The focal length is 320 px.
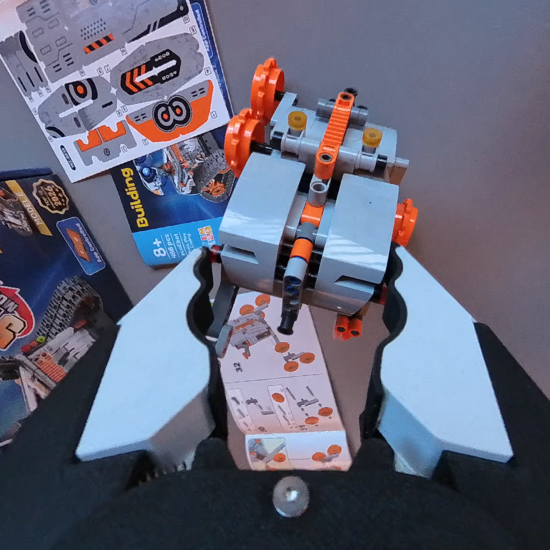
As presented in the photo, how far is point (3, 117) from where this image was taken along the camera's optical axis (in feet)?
0.977

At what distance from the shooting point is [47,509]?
56mm

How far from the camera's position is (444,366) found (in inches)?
2.87

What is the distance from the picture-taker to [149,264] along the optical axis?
318 mm

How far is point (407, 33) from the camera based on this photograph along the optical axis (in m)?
0.199

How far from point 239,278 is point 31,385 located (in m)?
0.209

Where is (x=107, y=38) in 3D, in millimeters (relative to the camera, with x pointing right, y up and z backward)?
(-122, 174, -247)

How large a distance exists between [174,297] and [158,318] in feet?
0.033

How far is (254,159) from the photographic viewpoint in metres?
0.131

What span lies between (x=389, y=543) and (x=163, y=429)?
45 mm

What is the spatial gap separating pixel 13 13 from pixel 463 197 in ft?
1.202

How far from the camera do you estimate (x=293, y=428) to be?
0.362 metres

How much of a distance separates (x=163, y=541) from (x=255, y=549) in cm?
1.3

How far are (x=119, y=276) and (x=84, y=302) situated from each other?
5.0 centimetres

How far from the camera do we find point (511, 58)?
188 mm

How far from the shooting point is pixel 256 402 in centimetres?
35.9

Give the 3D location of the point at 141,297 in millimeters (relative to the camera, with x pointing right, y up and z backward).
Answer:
(-137, -24, -345)

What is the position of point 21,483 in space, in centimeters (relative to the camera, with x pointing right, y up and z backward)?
(-4.4, -3.7, -6.0)
